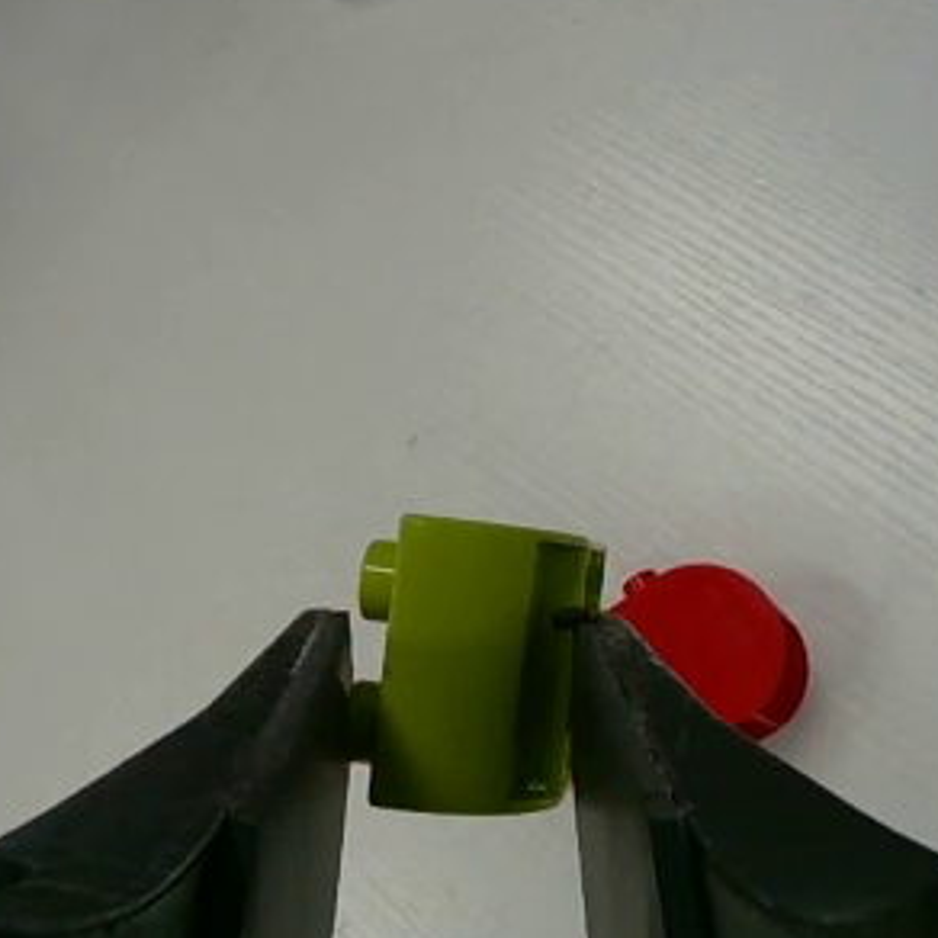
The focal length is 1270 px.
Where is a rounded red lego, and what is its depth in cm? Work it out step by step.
Position in the image: (708, 618)
Edge pixels: (656, 572), (797, 708)
Apparent span = sqrt((797 - 656)^2 + (708 - 572)^2) = 196 px
Real span: about 4.3 cm
Depth = focal length * real span / apparent span = 1270 * 4.3 / 196 = 27.9 cm
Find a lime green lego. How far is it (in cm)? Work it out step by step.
Position in the image: (464, 714)
Edge pixels: (457, 811), (487, 524)
Apparent span = sqrt((487 - 457)^2 + (811 - 524)^2) = 289 px
Real span: about 3.1 cm
Depth = focal length * real span / apparent span = 1270 * 3.1 / 289 = 13.6 cm
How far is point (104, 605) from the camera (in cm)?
39.3
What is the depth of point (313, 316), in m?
0.392
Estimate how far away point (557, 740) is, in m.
0.141
